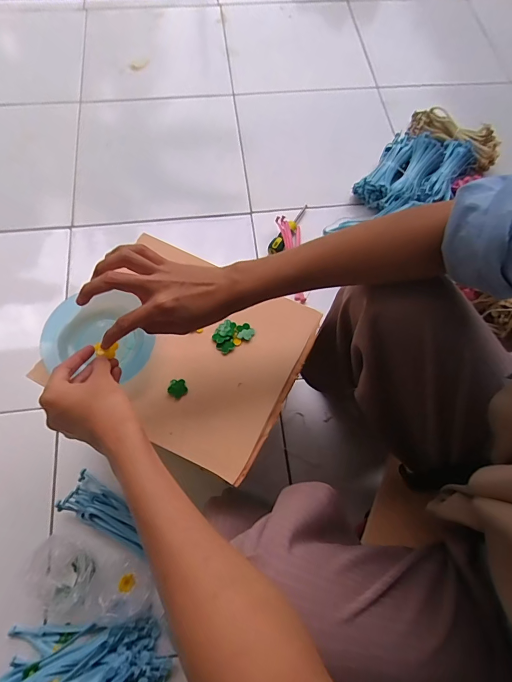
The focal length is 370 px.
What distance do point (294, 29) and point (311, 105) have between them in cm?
32.9

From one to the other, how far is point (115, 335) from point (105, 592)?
1.396 ft

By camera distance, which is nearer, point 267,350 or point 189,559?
point 189,559

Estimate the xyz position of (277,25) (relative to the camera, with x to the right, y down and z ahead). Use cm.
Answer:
(6.3, -92.6, 109.6)

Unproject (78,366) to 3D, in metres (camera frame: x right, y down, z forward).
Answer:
(-0.171, 0.025, 0.357)

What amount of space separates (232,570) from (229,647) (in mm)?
38

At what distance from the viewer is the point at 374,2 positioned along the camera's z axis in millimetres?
1089

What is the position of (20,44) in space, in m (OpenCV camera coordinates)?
(-0.643, -0.811, 1.020)

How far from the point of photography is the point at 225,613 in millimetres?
201

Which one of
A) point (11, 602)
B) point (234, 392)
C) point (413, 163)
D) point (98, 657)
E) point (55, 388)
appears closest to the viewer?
point (55, 388)

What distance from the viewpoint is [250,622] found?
20.1 centimetres

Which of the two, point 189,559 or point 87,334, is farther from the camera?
point 87,334

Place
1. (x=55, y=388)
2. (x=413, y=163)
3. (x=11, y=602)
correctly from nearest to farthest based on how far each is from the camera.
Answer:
(x=55, y=388), (x=11, y=602), (x=413, y=163)

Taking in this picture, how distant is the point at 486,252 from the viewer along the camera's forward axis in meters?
0.27

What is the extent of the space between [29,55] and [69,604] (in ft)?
4.33

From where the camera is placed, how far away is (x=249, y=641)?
19.4 centimetres

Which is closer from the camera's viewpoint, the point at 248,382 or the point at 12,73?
the point at 248,382

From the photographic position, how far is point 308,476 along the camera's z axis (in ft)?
2.08

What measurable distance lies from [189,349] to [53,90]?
42.21 inches

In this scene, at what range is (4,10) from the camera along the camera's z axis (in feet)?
3.29

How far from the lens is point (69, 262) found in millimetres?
818

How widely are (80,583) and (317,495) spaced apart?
416mm

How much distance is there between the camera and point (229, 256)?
87.5 centimetres
